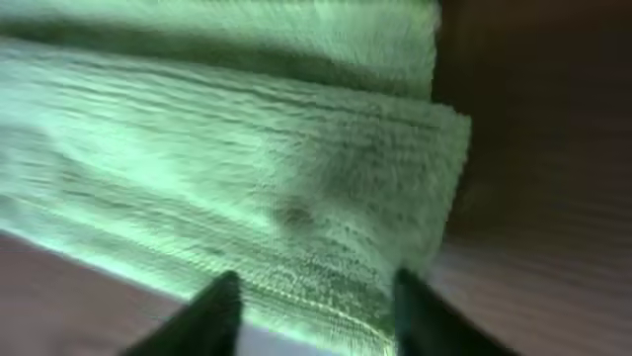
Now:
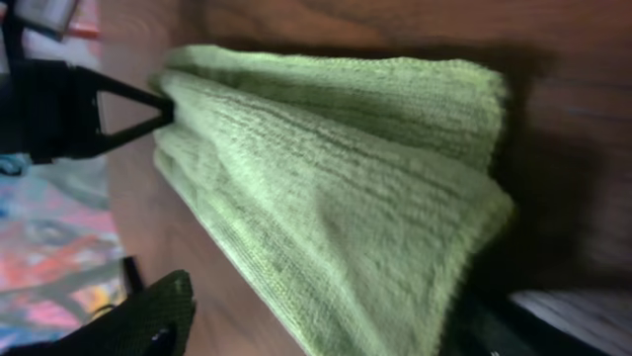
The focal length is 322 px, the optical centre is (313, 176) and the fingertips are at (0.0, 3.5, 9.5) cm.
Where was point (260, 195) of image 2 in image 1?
[164, 179]
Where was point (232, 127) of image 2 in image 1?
[91, 100]
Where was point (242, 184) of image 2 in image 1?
[114, 174]
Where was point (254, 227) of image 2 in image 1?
[159, 219]
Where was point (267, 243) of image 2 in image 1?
[187, 231]
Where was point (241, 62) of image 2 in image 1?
[62, 9]
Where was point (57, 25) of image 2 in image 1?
out of view
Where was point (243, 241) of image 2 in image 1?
[139, 243]
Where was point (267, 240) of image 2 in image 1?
[186, 228]
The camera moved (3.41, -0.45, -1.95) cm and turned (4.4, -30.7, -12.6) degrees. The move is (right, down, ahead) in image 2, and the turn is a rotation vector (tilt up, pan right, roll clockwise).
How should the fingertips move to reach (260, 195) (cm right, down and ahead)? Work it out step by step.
Match in image 1: (164, 179)
Lens distortion: small
With the camera's turn undone = (164, 179) rotated by (-4.4, 30.7, 12.6) degrees = (345, 191)
Parallax in x = 345 - 260 = 85 px
Pixels from centre = 345 - 313 = 32 px
Depth = (focal length × move right - pixels from centre × move ahead) / parallax = (322 × 3.41 - 32 × (-1.95)) / 85 = (1098.02 - (-62.4)) / 85 = 1160.42 / 85 = 13.7 cm
Right of the camera = (x - centre x) × depth / focal length = (260 - 313) × 13.7 / 322 = -2.3 cm
Down from the camera = (y - centre y) × depth / focal length = (195 - 176) × 13.7 / 322 = 0.8 cm
From the fingertips = (right, down, depth) - fingertips = (-2.3, 0.8, 13.7) - (0.0, 3.5, 9.5) = (-2.3, -2.7, 4.2) cm
Between the fingers? no
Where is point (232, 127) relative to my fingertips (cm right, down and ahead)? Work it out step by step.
Match in image 1: (91, 100)
Lens distortion: small
With the camera's turn undone = (91, 100) rotated by (-4.4, 30.7, 12.6) degrees = (306, 115)
Parallax in x = 306 - 232 = 74 px
Pixels from centre = 306 - 313 = -7 px
Depth = (focal length × move right - pixels from centre × move ahead) / parallax = (322 × 3.41 - (-7) × (-1.95)) / 74 = (1098.02 - 13.65) / 74 = 1084.37 / 74 = 14.7 cm
Right of the camera = (x - centre x) × depth / focal length = (232 - 313) × 14.7 / 322 = -3.7 cm
Down from the camera = (y - centre y) × depth / focal length = (127 - 176) × 14.7 / 322 = -2.2 cm
From the fingertips = (right, down, depth) - fingertips = (-3.7, -2.2, 14.7) - (0.0, 3.5, 9.5) = (-3.7, -5.7, 5.2) cm
Between the fingers? no
